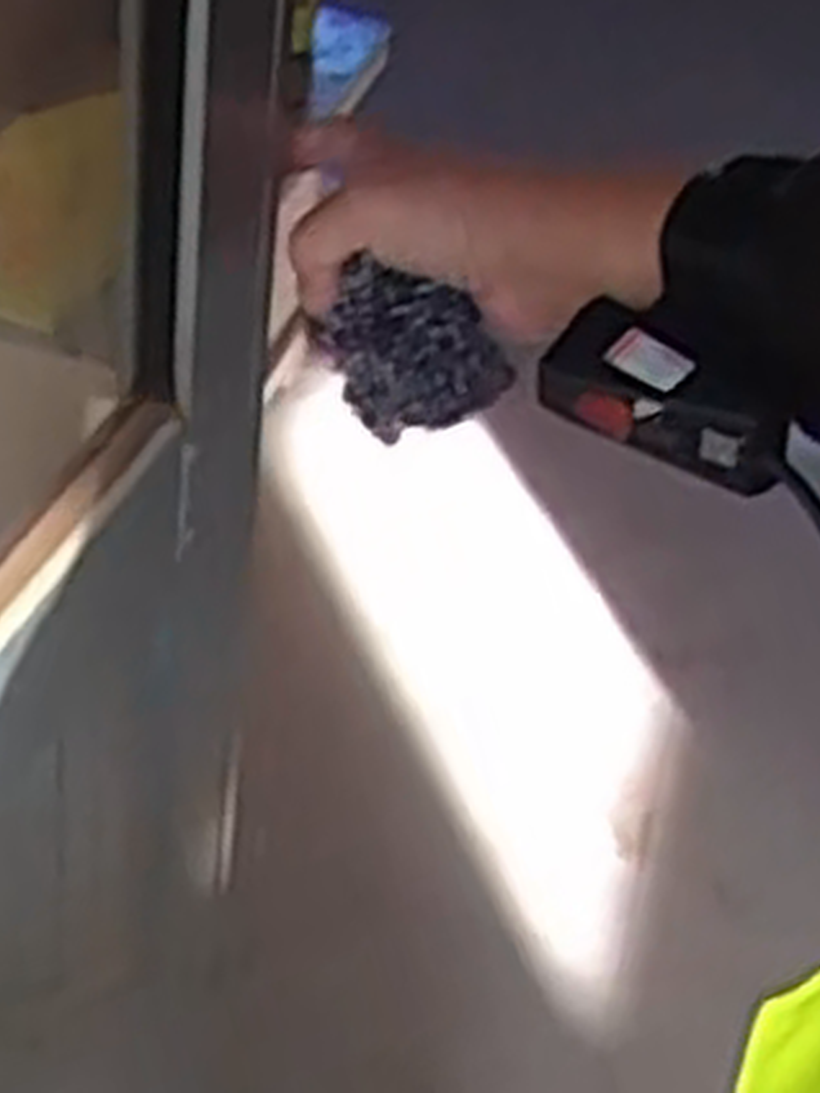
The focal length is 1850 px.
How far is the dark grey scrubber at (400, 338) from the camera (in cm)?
62.8
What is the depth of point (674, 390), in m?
0.506
